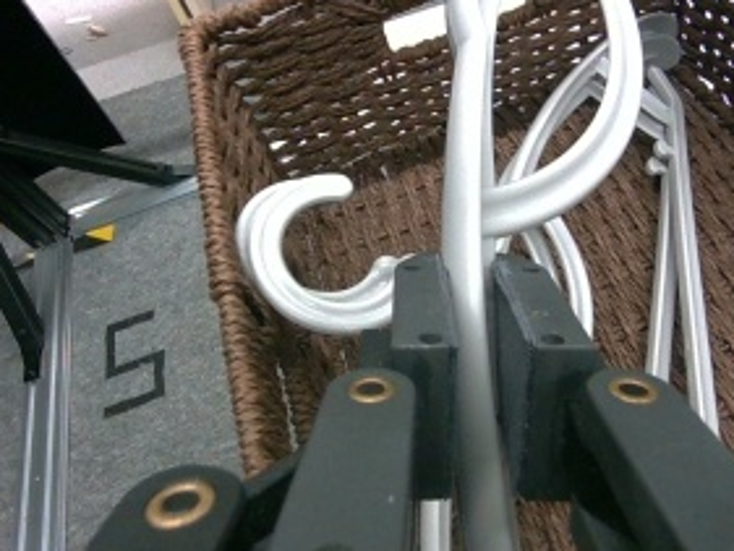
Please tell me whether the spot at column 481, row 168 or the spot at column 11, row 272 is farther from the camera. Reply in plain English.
The spot at column 11, row 272 is further away.

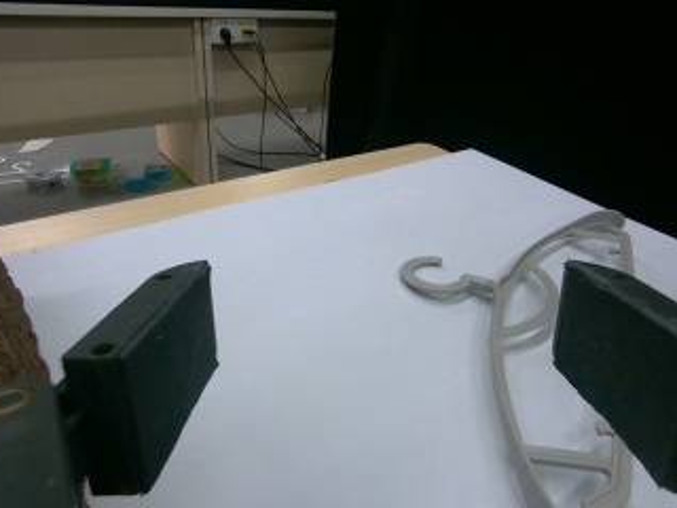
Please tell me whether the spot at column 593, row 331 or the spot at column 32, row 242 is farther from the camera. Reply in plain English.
The spot at column 32, row 242 is further away.

